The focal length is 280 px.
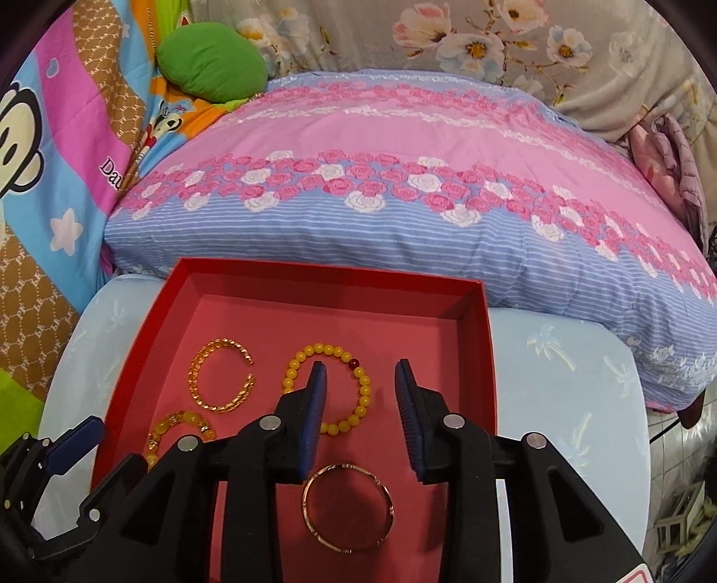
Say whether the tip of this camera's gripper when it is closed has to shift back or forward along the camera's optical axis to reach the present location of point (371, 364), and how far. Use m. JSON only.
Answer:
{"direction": "forward", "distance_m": 0.065}

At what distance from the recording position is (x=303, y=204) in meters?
0.255

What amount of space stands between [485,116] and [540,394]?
0.575 m

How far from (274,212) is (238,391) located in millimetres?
164

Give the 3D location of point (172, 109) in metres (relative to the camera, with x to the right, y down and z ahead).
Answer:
(-0.431, -0.442, 0.411)

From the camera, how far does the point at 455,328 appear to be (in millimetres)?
208

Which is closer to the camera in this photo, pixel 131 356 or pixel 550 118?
pixel 131 356

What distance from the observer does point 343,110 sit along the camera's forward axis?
0.433 meters

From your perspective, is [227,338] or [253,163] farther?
[253,163]

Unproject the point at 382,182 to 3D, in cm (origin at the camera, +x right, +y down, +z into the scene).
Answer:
(2.3, -12.6, 27.4)

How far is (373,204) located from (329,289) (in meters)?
0.102

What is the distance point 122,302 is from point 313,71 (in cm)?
90.2

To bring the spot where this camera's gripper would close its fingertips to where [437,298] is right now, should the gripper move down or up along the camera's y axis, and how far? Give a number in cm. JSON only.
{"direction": "up", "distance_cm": 3.9}

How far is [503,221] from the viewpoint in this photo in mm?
238

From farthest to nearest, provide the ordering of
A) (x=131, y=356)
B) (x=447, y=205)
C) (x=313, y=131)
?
(x=313, y=131)
(x=447, y=205)
(x=131, y=356)

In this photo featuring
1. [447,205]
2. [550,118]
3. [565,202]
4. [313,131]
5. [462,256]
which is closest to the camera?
[462,256]

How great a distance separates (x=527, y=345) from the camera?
19.6 centimetres

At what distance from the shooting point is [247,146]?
0.351m

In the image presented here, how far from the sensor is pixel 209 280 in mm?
217

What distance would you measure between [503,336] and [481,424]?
0.305 feet

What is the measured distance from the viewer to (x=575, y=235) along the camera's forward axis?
235mm

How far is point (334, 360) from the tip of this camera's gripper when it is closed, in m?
0.071

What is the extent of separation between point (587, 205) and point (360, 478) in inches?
16.64

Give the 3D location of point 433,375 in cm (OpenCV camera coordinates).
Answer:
(5.2, 5.2, 18.7)

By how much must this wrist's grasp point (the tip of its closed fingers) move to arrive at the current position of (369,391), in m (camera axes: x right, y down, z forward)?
(0.005, 0.023, 0.049)

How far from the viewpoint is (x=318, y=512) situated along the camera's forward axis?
134 mm
